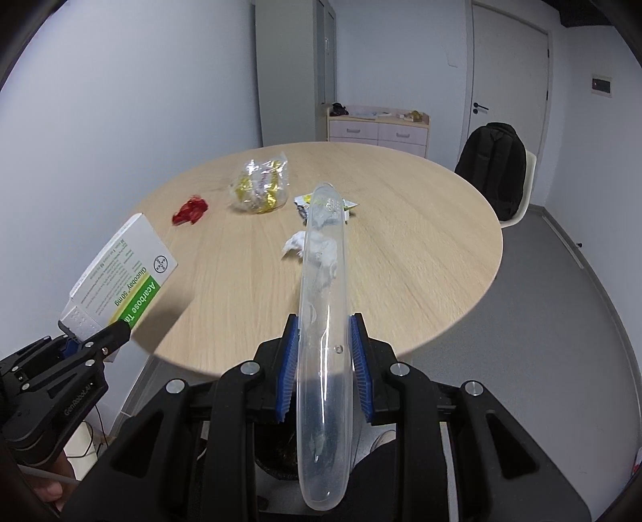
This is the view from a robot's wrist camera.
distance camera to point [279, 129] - 55.5 in
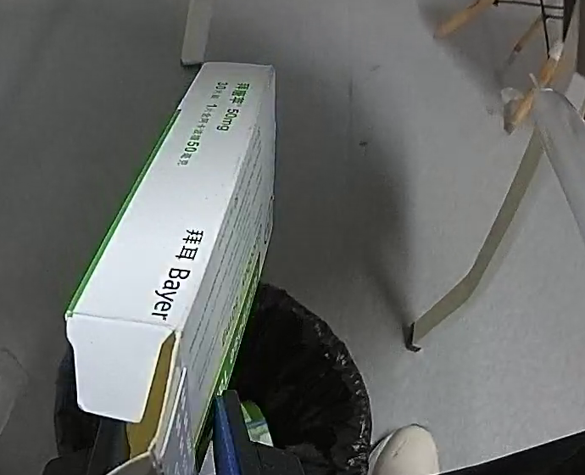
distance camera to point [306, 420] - 18.6 in
